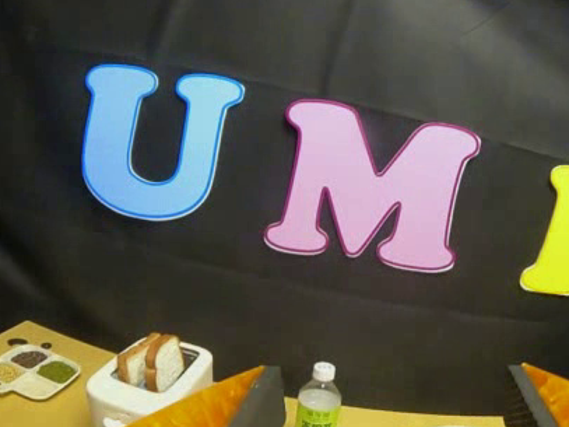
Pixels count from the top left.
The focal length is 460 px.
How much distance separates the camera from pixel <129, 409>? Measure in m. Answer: Roughly 0.500 metres
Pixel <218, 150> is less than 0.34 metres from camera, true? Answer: No
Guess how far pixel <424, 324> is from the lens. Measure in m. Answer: Roughly 0.810 metres
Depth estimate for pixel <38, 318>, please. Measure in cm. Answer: Roughly 96.2 centimetres
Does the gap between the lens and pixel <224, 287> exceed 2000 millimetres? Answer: No
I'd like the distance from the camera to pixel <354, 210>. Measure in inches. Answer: Roughly 31.4 inches
